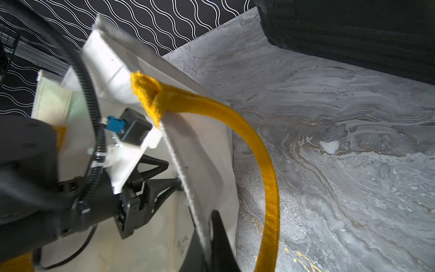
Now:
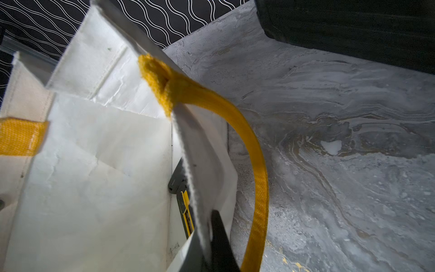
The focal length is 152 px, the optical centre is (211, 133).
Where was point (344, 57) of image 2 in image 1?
[342, 64]
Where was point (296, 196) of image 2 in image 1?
[296, 192]
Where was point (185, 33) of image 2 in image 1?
[191, 38]
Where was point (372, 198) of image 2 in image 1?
[366, 192]
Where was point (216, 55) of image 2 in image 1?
[221, 60]
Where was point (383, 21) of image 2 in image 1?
[374, 35]
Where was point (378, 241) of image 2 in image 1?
[370, 231]
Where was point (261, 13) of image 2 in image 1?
[264, 22]
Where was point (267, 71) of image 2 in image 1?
[269, 76]
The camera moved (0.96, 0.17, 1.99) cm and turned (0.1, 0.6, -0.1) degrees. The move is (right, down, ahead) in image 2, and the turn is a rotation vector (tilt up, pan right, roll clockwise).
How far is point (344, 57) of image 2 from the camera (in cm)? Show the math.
Match in image 1: (342, 64)
Lens distortion: small, but non-square pixels can throw off triangulation
Estimated depth ≈ 21.1 cm
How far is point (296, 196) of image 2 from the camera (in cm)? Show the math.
Match in image 1: (296, 192)
Lens distortion: small
Without the rotation = (296, 192) rotated by (-0.1, -0.6, 0.1) degrees = (294, 192)
Shift in y = 192 − 196 = -4 px, too small to triangulate
Estimated depth ≈ 20.3 cm
